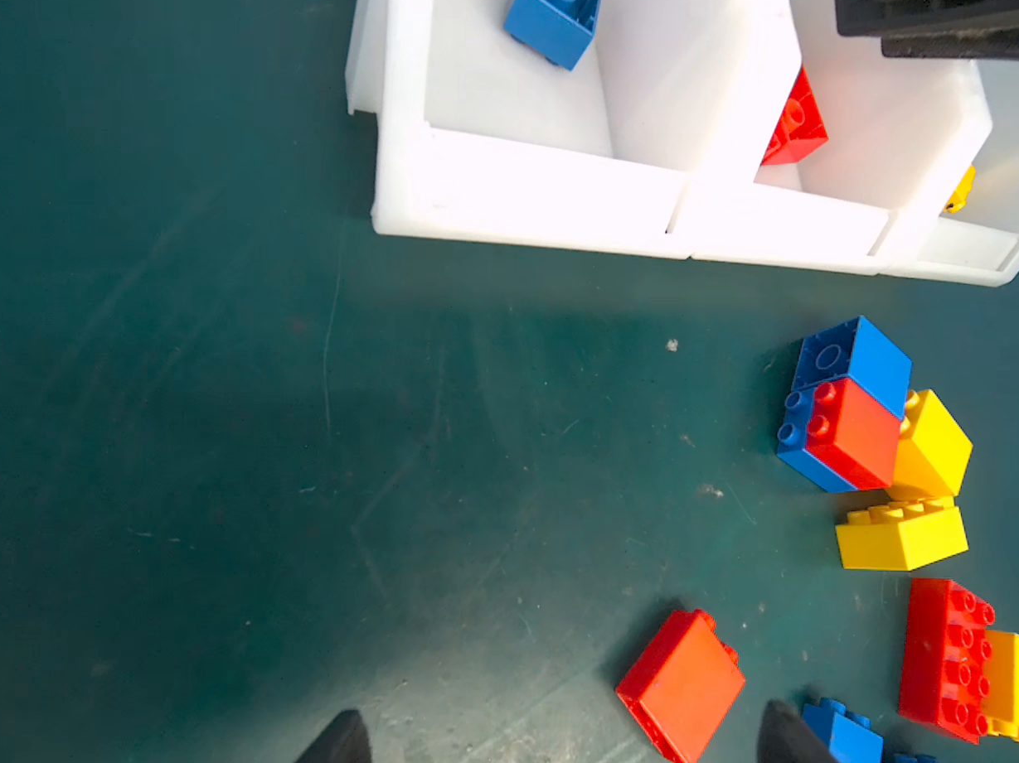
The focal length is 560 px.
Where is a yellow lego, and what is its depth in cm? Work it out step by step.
Location: (900, 536)
Opposite edges: (840, 549), (962, 523)
Size in the image = √((962 - 840)² + (549 - 523)²) = 125 px
Physical size ≈ 5.7 cm
Depth = focal length × physical size / size in the image = 560 × 5.7 / 125 = 25.5 cm
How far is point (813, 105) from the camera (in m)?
0.272
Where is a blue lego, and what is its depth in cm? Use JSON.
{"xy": [552, 18], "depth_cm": 21.7}
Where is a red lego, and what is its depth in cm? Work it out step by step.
Location: (680, 688)
Opposite edges: (644, 654), (725, 714)
Size in the image = √((725 - 644)² + (714 - 654)²) = 101 px
Physical size ≈ 3.6 cm
Depth = focal length × physical size / size in the image = 560 × 3.6 / 101 = 20.0 cm
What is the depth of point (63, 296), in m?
0.147
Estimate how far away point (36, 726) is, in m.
0.130
